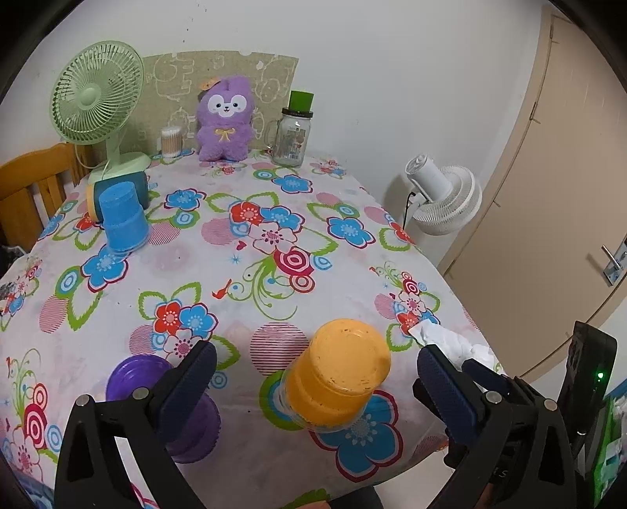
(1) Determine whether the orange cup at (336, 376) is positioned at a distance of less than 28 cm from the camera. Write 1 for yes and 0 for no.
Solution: 1
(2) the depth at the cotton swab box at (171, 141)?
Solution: Close to 45 cm.
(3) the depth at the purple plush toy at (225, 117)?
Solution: It's roughly 43 cm from the lens.
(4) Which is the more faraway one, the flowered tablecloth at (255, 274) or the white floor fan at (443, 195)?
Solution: I think the white floor fan.
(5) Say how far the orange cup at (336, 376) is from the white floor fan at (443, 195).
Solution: Straight line: 77 cm.
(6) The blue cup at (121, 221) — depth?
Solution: 22 cm or so.
